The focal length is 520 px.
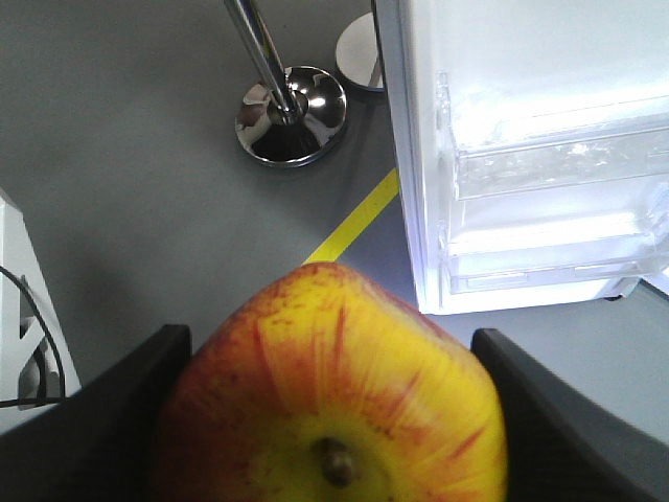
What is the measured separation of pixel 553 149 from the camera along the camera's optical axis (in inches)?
15.79

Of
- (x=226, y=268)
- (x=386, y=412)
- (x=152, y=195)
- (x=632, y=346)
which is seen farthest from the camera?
(x=152, y=195)

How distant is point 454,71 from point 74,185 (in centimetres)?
132.0

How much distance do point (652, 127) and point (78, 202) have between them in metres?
1.379

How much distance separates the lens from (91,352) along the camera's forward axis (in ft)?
3.914

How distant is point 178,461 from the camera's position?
10.4cm

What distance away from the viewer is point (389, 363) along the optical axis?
0.086 meters

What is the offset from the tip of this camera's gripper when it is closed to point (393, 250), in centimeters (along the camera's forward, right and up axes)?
(104.8, 13.7, -1.1)

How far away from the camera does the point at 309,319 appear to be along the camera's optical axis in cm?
8.9

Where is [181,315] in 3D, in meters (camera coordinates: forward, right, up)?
(1.196, -0.350, -0.191)

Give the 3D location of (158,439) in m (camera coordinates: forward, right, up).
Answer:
(0.100, -0.033, -0.040)

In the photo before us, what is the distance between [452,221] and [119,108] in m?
1.254

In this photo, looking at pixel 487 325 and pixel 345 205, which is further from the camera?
pixel 345 205

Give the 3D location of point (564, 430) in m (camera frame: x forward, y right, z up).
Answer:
(0.077, 0.034, -0.029)

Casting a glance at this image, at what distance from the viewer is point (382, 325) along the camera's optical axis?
0.296ft

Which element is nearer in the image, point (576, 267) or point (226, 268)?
point (576, 267)

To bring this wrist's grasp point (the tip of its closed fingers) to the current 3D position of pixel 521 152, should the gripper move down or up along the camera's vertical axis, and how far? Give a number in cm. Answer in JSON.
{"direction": "up", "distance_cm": 9.2}

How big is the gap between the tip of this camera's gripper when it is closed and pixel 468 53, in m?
0.333

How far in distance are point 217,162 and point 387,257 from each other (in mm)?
541

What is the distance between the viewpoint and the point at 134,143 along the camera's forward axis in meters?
1.471

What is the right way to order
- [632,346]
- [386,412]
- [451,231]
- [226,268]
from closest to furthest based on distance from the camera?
1. [386,412]
2. [451,231]
3. [632,346]
4. [226,268]

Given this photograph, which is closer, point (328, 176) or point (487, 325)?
point (487, 325)

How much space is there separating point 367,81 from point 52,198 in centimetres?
91.7

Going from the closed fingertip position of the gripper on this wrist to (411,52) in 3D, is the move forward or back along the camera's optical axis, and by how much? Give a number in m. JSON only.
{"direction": "forward", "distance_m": 0.236}

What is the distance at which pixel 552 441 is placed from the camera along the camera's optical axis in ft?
0.268

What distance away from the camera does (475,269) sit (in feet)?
2.164
